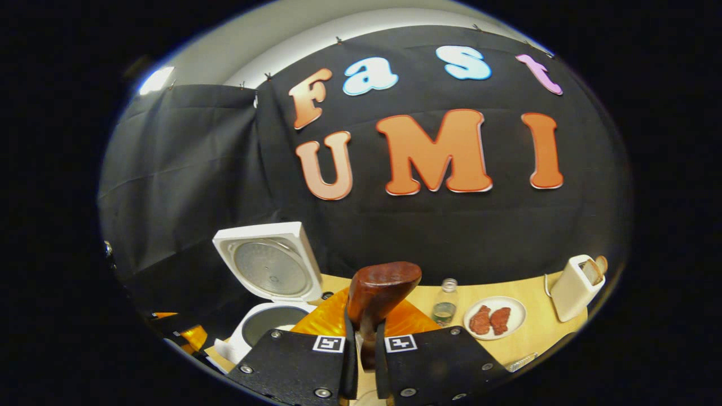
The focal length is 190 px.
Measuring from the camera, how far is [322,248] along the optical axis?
879mm

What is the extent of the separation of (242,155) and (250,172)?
14.5 cm

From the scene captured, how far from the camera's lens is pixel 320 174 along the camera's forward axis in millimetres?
738

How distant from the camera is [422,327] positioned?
0.247ft

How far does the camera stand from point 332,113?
24.76 inches

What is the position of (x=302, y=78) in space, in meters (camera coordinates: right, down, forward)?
(-0.292, -0.710, 0.627)

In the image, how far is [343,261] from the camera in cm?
85.6

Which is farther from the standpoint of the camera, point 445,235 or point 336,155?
point 336,155

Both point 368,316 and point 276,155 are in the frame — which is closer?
point 368,316

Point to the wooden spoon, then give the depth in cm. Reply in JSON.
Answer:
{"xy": [382, 293], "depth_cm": 6.9}

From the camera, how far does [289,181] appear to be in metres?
0.822

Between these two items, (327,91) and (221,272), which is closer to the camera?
(327,91)

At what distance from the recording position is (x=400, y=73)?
1.576 feet

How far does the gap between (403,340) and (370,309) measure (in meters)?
0.025

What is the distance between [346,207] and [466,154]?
509 millimetres

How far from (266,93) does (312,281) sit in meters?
1.094

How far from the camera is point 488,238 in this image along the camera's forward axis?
1.700ft

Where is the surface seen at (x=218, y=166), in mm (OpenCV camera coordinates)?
(-753, -241, 702)
